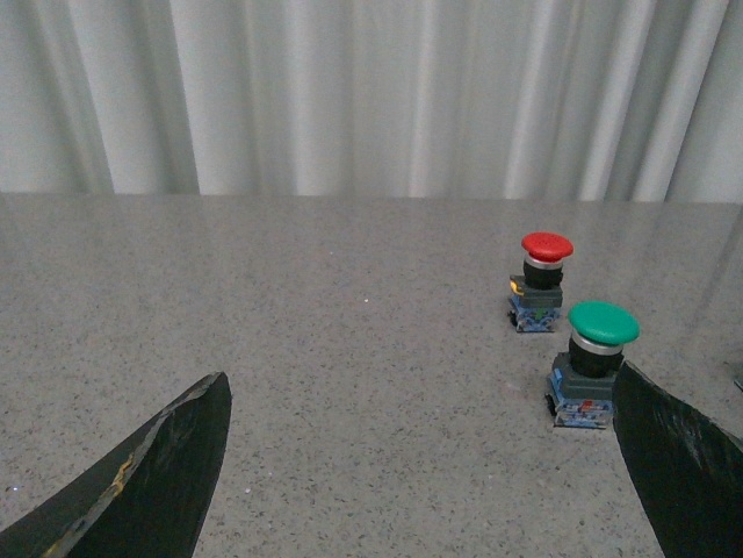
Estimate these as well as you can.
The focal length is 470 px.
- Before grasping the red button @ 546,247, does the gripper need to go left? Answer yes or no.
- No
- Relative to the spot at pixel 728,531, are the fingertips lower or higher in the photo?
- Higher
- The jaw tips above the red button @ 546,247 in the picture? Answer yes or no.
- No
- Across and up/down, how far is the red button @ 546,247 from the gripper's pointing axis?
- 0.12 m right; 0.08 m down
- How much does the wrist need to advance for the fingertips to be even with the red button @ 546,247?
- 0.24 m
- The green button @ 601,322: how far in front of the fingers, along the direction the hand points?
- 0.14 m
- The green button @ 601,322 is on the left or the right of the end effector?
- Right
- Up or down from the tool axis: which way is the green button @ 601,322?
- Down
